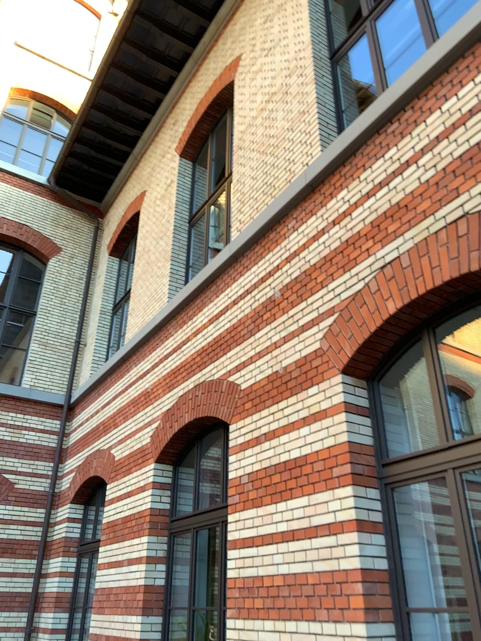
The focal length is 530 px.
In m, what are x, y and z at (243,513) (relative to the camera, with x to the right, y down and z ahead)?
(0.03, 1.67, 4.45)

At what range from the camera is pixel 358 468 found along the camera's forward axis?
11.8 ft

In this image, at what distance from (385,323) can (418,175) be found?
1085 millimetres

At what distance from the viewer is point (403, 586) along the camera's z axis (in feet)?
11.1

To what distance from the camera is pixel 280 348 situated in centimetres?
466

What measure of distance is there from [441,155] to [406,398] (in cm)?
179

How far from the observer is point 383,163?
13.4 feet

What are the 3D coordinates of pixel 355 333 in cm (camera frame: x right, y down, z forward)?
(84, 14, 386)

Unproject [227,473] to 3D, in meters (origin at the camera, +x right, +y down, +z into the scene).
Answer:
(-0.10, 1.44, 4.78)

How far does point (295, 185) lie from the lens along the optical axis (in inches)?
193

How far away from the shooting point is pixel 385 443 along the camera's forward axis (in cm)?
380

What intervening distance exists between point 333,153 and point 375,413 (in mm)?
2248

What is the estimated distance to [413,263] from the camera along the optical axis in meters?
3.58

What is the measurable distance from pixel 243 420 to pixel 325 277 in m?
1.51

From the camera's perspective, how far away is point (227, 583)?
4387 mm

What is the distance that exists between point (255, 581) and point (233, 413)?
144cm

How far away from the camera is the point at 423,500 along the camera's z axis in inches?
140

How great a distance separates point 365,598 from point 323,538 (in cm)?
47
